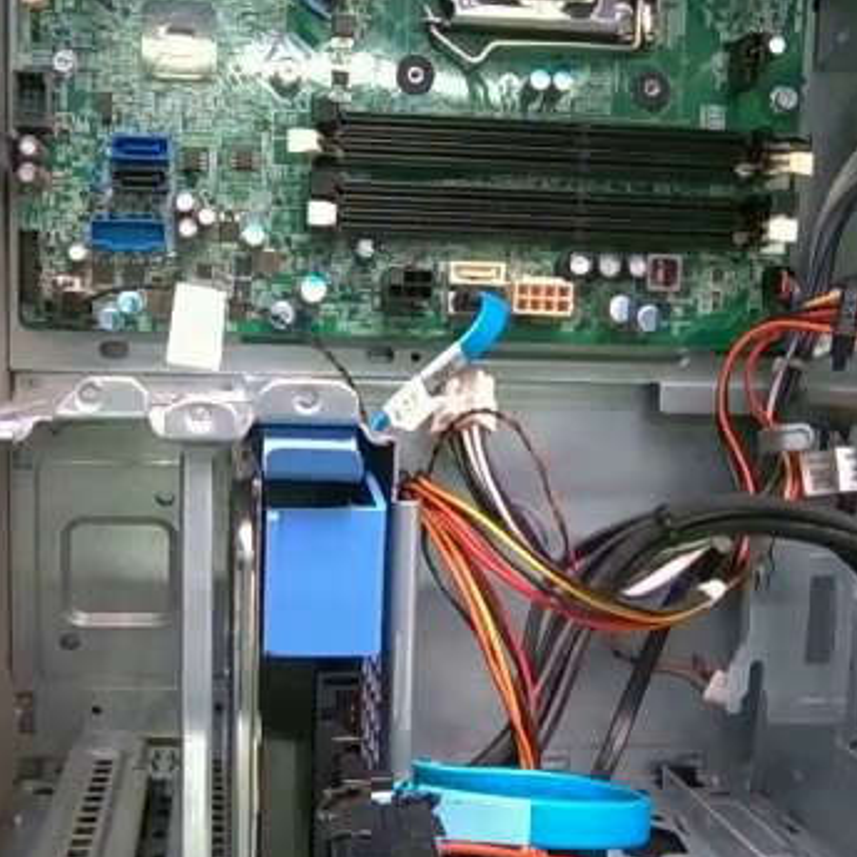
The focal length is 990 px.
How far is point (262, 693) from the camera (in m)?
0.178
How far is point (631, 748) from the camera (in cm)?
34.9
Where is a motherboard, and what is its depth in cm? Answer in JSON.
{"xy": [352, 90], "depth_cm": 30.3}
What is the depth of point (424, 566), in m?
0.330
